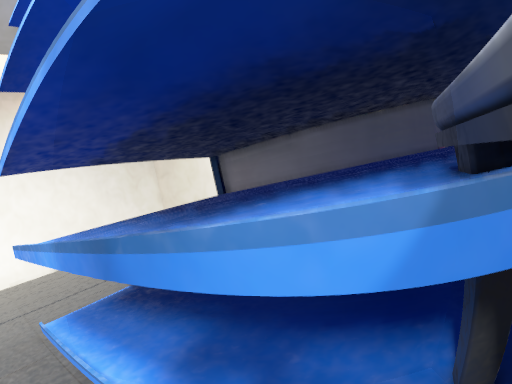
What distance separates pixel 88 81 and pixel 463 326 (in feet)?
2.559

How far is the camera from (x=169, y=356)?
0.560m

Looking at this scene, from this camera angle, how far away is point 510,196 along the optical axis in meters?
0.090

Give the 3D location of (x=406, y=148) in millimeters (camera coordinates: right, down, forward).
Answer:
(943, -273, 1424)

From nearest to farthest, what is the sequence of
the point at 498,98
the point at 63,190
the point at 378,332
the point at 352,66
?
the point at 498,98 < the point at 378,332 < the point at 352,66 < the point at 63,190

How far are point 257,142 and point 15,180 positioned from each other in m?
4.365

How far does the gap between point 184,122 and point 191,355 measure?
2.525ft

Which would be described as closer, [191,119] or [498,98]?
[498,98]

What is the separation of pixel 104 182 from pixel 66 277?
2389 millimetres

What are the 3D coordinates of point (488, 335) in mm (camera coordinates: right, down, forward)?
(308, 190, 207)

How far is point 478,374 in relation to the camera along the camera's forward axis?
0.688 feet

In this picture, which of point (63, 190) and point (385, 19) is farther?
point (63, 190)

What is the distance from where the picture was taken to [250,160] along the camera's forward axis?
194.2 centimetres

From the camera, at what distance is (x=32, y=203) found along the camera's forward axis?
11.094ft

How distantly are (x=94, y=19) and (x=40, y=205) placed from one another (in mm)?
4907

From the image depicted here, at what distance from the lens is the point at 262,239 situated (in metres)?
0.162

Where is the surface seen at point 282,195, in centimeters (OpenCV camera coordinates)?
(5.7, 0.8, 55.7)

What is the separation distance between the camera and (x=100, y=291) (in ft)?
7.323

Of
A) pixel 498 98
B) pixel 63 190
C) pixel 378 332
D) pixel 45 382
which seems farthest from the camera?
pixel 63 190

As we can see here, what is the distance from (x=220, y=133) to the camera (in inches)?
49.81

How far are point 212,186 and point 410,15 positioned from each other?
5.183 metres

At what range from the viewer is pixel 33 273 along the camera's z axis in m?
3.148

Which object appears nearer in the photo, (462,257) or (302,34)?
(462,257)
